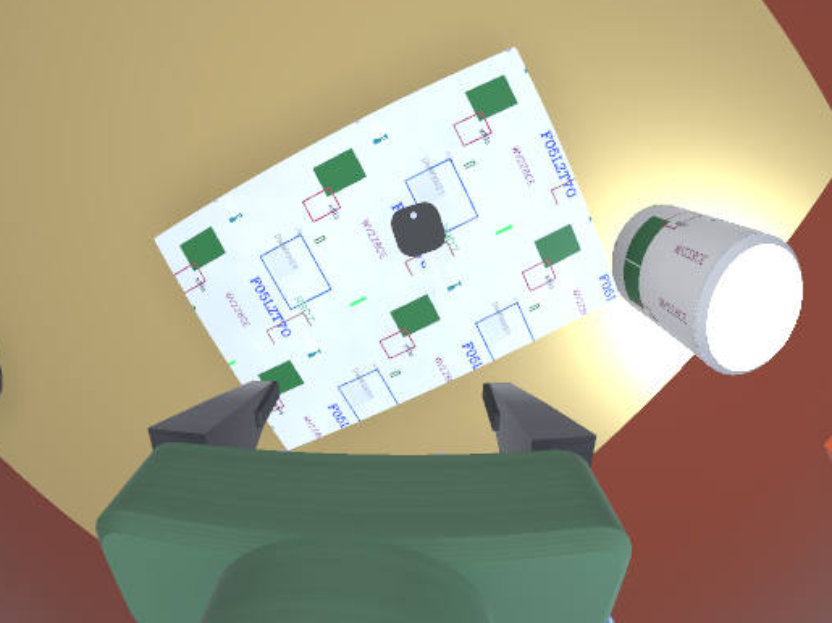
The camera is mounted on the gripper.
Operator: Operator check: the book left or right of TCP?
(A) left (B) right
Robot: A
Operator: which direction should the robot hand go, and how much, to face the key straight on
(A) 17 millimeters right and 38 millimeters down (B) 17 millimeters right and 38 millimeters up
Robot: B
Operator: What about the can, within 210 millimeters of the jaw tips?
(A) No (B) Yes
Robot: B
Operator: Which horizontal and vertical shift centers the end effector on the spot at pixel (419, 443)?
(A) 18 millimeters right and 112 millimeters down (B) 18 millimeters right and 112 millimeters up
Robot: A
Operator: How far ahead of your fingertips is the key, counting only the way the gripper faces?
(A) 61 millimeters (B) 112 millimeters (C) 34 millimeters
Robot: B
Operator: How far apart sideways are the gripper tips and the spot at pixel (18, 83), and in what direction?
(A) 268 millimeters right (B) 268 millimeters left
Robot: B
